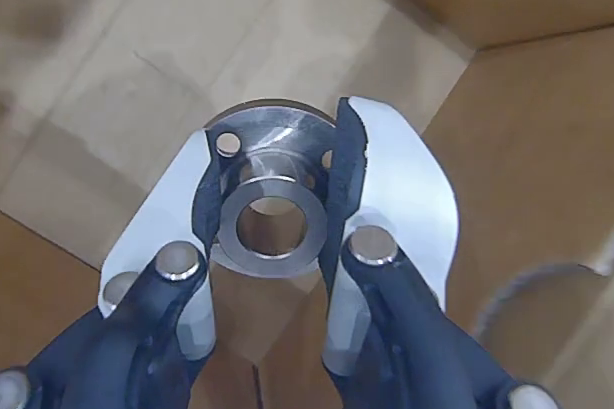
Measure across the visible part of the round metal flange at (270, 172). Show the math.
True size ~ 4.6 cm
Edge pixels: (270, 101), (270, 277)
Apparent size = 277 - 101 = 176 px
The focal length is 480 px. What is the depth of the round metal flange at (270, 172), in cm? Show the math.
Depth = focal length * true size / apparent size = 480 * 4.6 / 176 = 12.5 cm
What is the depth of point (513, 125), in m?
0.196
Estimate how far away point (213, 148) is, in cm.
11.9
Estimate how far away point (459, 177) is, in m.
0.212
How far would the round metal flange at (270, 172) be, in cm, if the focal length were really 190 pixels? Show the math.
Depth = focal length * true size / apparent size = 190 * 4.6 / 176 = 5.0 cm
